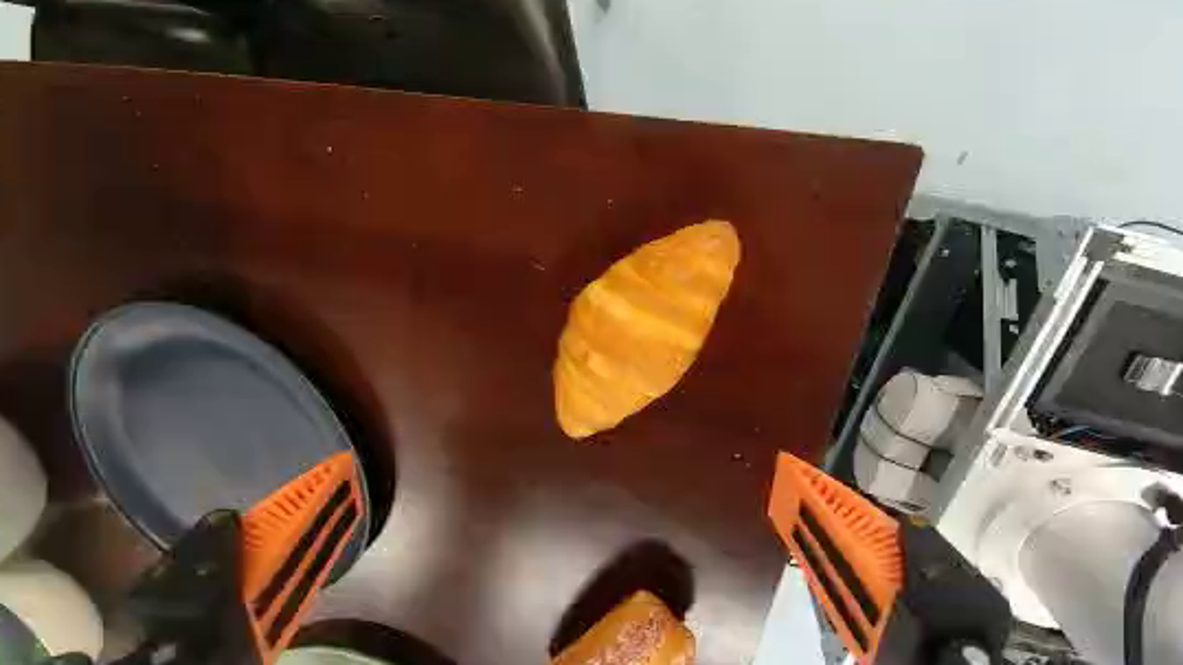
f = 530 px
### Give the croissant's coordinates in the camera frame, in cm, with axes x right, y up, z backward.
(3.6, 1.8, -25.3)

